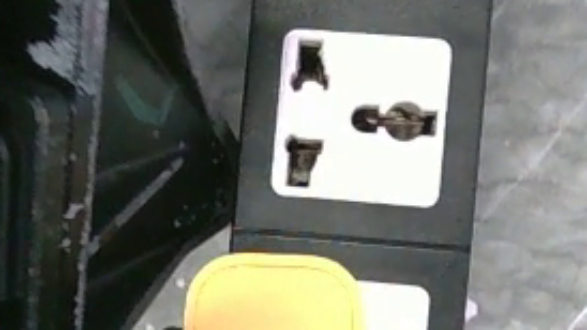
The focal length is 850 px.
Q1. Can the hand, opened 2cm, get around the white power strip located at (343, 80)?
A1. no

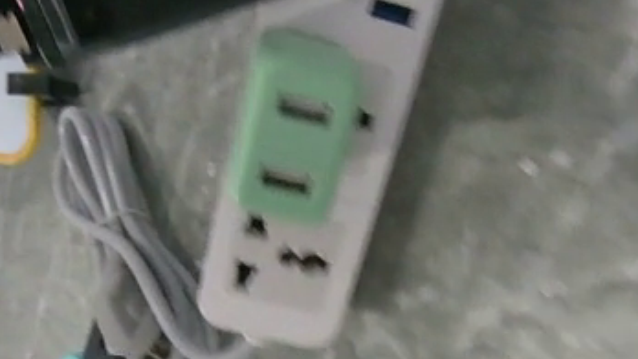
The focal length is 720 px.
Q2. Can the hand, opened 4cm, get around the green USB plug?
A2. yes

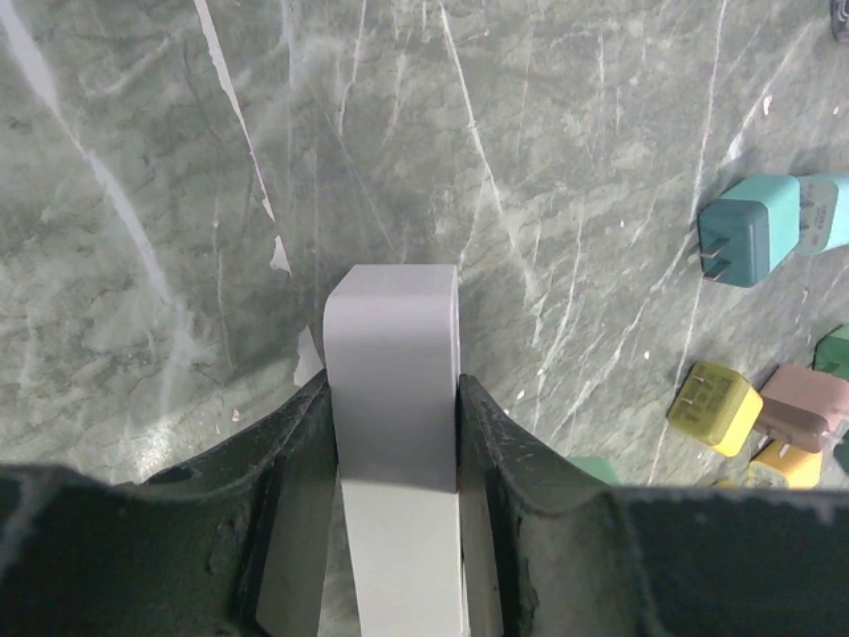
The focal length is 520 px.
Q3. Can the hand, opened 3cm, get around the teal plug located at (747, 226)?
A3. no

